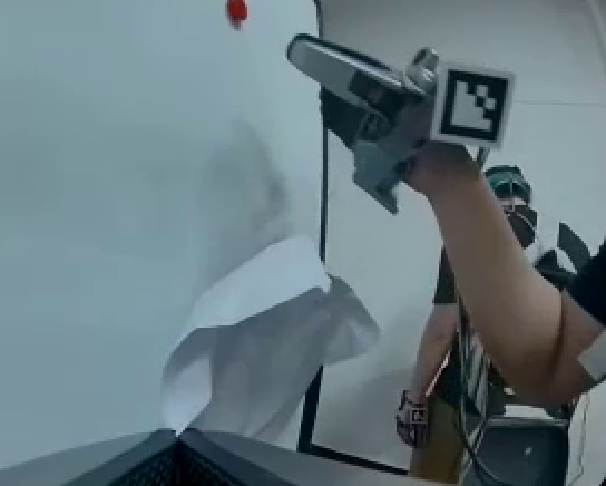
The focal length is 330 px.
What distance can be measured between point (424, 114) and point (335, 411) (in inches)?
78.64

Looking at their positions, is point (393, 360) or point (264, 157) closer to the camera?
point (264, 157)

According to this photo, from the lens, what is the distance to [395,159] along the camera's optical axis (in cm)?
31.9

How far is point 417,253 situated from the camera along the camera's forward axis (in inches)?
74.71

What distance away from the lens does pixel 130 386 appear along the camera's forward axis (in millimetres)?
194

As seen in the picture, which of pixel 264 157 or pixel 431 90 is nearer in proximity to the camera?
pixel 431 90

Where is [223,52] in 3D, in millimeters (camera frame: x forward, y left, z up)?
(286, 62, 177)

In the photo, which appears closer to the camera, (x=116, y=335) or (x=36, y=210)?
(x=36, y=210)

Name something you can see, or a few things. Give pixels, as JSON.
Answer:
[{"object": "curled paper", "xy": [264, 333]}]

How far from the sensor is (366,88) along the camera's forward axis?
29.5cm

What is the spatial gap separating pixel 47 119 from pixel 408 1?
2514 millimetres

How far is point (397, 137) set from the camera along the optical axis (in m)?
0.303

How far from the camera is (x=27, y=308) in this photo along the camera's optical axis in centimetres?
12.7

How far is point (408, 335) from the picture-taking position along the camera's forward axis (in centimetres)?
187.8

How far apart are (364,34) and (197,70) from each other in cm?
223.9

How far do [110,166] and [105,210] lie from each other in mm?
28

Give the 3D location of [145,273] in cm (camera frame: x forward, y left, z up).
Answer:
(20.6, 10.3, -2.0)

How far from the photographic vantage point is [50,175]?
0.453ft
